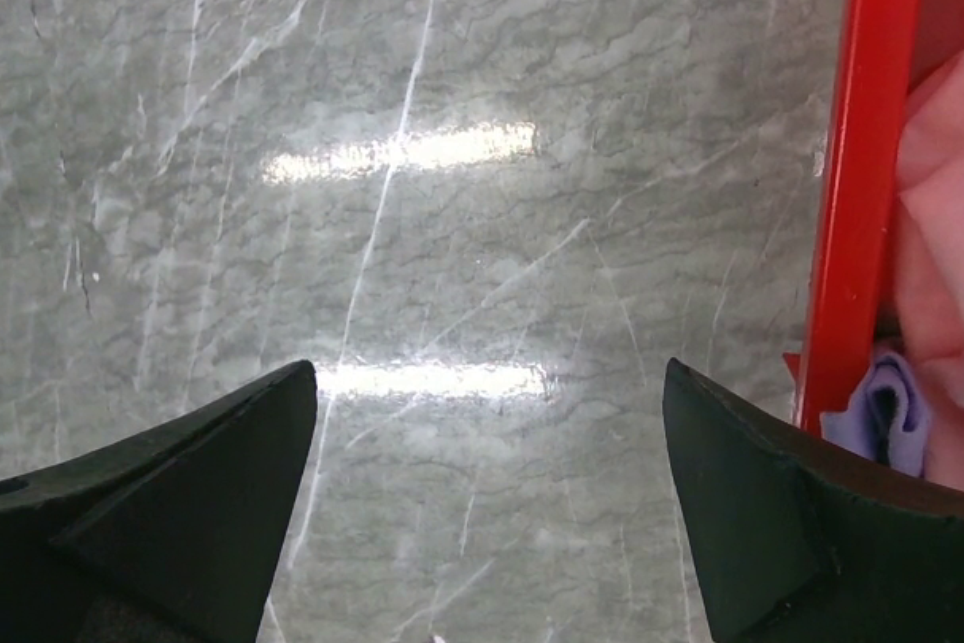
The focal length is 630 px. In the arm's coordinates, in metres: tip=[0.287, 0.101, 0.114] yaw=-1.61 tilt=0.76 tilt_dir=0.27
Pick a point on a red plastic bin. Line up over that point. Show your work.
Red plastic bin: at (896, 27)
Going straight down, the gripper lands at: (570, 308)
Error right in the picture: about 0.088 m
Error up in the picture: about 0.081 m
Picture right, in the arm's axes = (cos(yaw), sin(yaw)) = (cos(-1.61), sin(-1.61)) = (-0.039, -0.999)
Picture up, in the arm's axes = (-sin(yaw), cos(yaw)) = (0.999, -0.039)
Move = error right * picture right + error up * picture up = 0.088 * (-0.039, -0.999) + 0.081 * (0.999, -0.039) = (0.077, -0.091) m
New position = tip + move = (0.287, 0.101) + (0.077, -0.091) = (0.364, 0.010) m
Length of the move = sqrt(0.077^2 + (-0.091)^2) = 0.119 m
Lined up before the move (within 0.02 m)? 0.119 >= 0.02, so no
